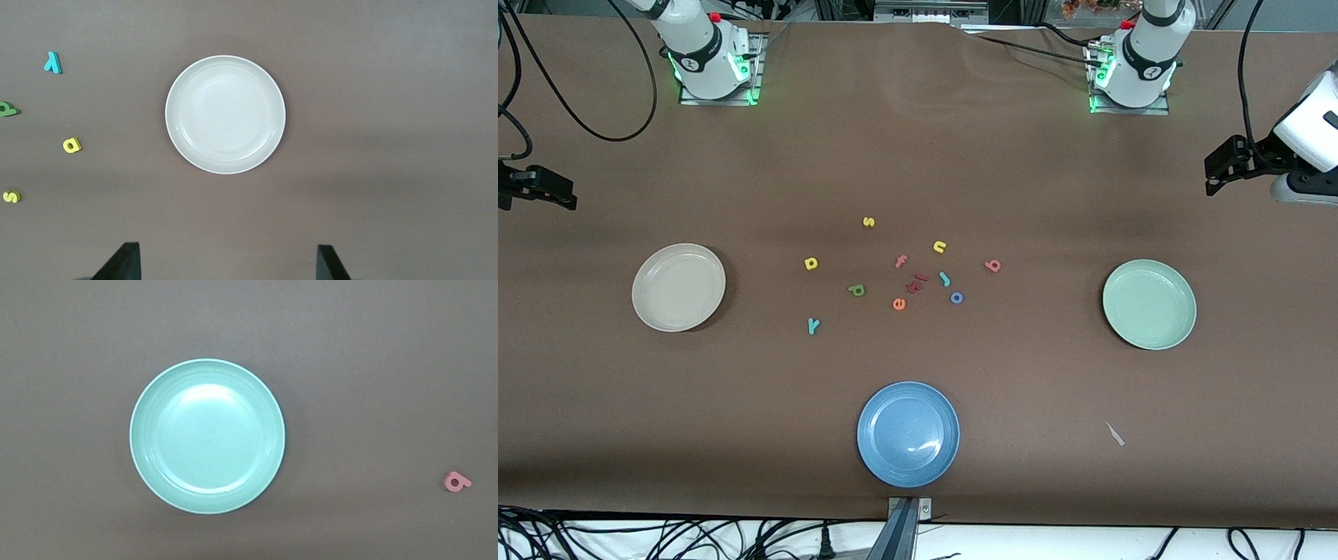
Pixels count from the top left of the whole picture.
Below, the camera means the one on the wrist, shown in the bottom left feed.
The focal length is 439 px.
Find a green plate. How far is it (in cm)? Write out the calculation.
Pixel: (205, 436)
Edge pixels: (129, 436), (285, 436)
Apparent size = 285 - 129 = 156 px
Actual size ≈ 19.7 cm
Distance = focal length × actual size / apparent size = 439 × 19.7 / 156 = 55.4 cm
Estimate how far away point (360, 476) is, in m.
0.583
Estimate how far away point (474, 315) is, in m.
0.561
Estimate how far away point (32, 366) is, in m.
0.570
